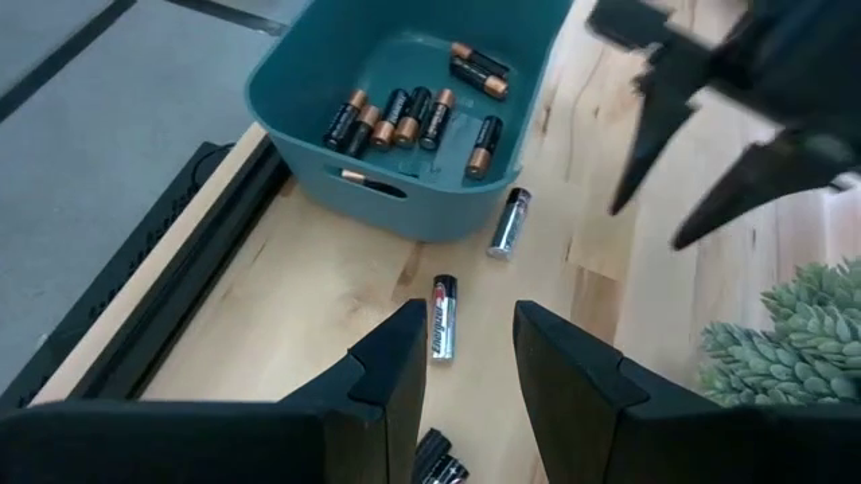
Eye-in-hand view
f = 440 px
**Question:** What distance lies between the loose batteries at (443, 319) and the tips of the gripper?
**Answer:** 0.132 meters.

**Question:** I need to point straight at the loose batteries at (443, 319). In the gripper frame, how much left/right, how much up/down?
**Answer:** 0.006 meters to the left / 0.064 meters down.

